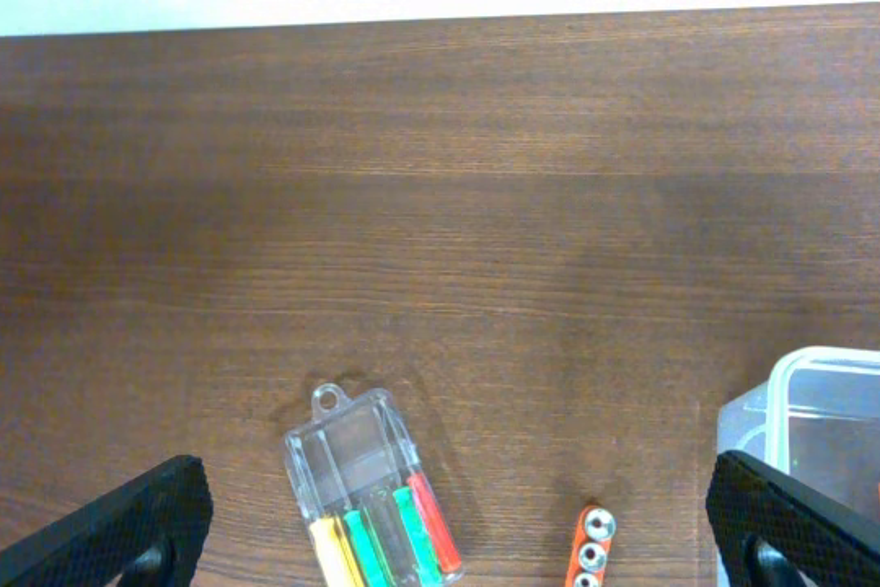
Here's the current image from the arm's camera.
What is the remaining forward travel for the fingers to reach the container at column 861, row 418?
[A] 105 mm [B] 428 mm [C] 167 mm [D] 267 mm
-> C
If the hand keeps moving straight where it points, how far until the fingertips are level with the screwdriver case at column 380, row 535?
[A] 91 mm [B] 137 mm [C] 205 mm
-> B
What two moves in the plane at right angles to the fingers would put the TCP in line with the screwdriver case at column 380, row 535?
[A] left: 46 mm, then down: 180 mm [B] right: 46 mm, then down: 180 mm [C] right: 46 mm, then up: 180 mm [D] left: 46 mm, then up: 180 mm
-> A
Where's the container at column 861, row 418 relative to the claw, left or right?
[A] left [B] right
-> B
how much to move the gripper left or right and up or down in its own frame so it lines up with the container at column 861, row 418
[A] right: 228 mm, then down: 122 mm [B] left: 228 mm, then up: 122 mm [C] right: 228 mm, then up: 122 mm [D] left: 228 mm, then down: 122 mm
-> A
